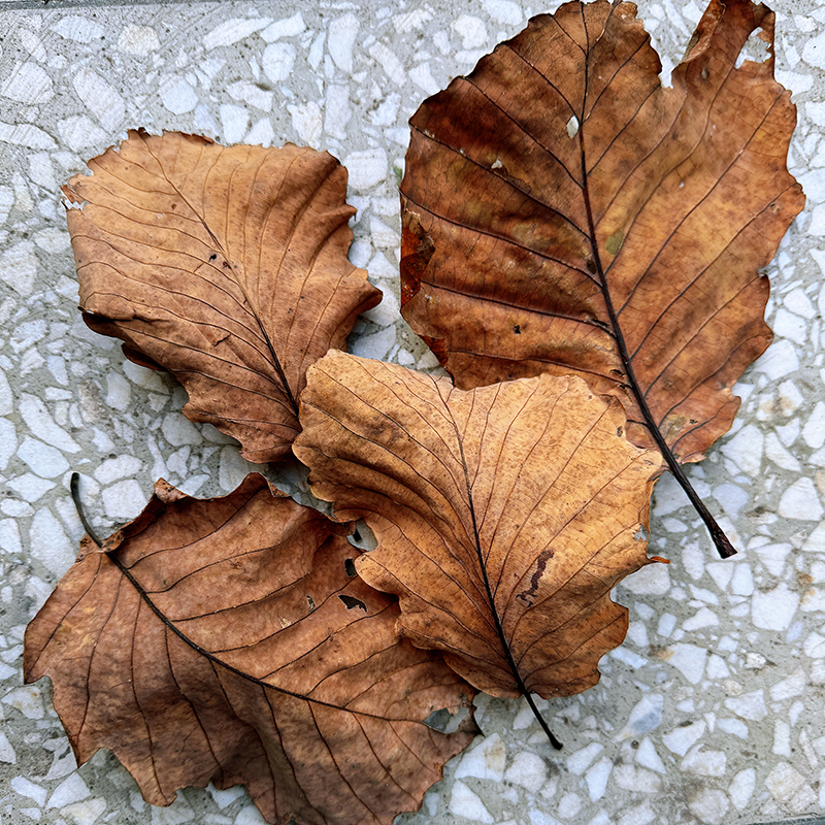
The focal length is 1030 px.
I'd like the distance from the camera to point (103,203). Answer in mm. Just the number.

279

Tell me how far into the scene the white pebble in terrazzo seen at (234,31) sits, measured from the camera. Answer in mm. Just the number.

308

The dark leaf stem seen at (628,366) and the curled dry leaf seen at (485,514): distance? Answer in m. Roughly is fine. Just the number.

0.06

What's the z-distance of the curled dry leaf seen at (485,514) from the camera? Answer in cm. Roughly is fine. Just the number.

26

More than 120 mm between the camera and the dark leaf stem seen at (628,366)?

Yes.

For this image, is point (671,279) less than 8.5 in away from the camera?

No.

